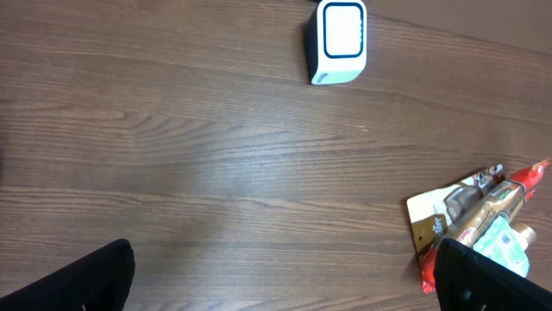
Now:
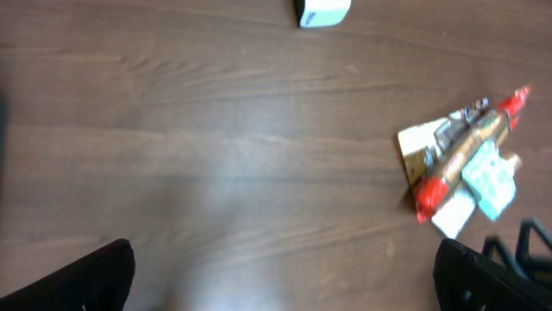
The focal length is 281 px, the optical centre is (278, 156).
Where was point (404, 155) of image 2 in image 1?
[413, 221]
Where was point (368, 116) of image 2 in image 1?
[377, 178]
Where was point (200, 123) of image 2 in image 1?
[201, 185]
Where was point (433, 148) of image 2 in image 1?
[443, 216]
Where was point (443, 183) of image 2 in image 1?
hidden
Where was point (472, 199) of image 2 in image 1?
hidden
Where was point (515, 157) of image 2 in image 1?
[528, 229]
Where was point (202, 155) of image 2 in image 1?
[201, 219]
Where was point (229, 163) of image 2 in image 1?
[230, 228]
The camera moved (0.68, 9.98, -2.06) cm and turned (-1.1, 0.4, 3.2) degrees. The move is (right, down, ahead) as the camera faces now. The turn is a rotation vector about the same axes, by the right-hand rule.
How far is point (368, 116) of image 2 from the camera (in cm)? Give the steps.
In image 1: (377, 178)
Lens distortion: small
Without the rotation = (377, 178) rotated by (1.1, -0.4, -3.2) degrees = (376, 167)
Parallax in y = 167 − 116 = 51 px
Pixels from centre = 167 − 156 = 11 px
Depth = (focal length × move down − pixels from centre × move ahead) / parallax = (281 × 9.98 − 11 × (-2.06)) / 51 = (2804.38 − (-22.66)) / 51 = 2827.04 / 51 = 55.4 cm
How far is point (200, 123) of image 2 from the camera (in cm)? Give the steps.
In image 1: (201, 185)
Lens distortion: small
Without the rotation = (201, 185) rotated by (1.1, -0.4, -3.2) degrees = (201, 184)
Parallax in y = 184 − 123 = 61 px
Pixels from centre = 184 − 156 = 28 px
Depth = (focal length × move down − pixels from centre × move ahead) / parallax = (281 × 9.98 − 28 × (-2.06)) / 61 = (2804.38 − (-57.68)) / 61 = 2862.06 / 61 = 46.9 cm
